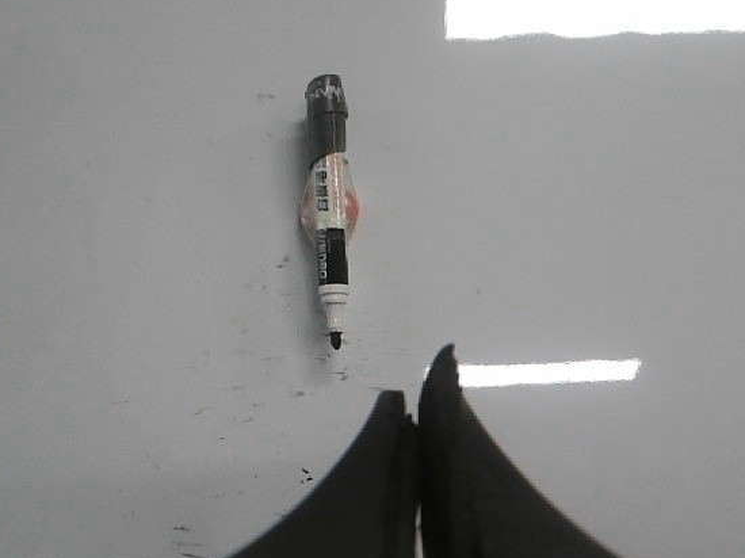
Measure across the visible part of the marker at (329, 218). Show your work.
Physical span ≈ 13.0 cm
Edge pixels: (329, 75), (329, 335)
Span in the image = 335 − 75 = 260 px
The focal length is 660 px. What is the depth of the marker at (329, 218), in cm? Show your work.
Depth = focal length × physical span / span in the image = 660 × 13.0 / 260 = 33.0 cm
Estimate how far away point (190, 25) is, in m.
0.364
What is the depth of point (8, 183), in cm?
34.0
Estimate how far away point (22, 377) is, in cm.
32.3
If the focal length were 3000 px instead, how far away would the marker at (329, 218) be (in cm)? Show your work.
Depth = focal length × physical span / span in the image = 3000 × 13.0 / 260 = 150.0 cm
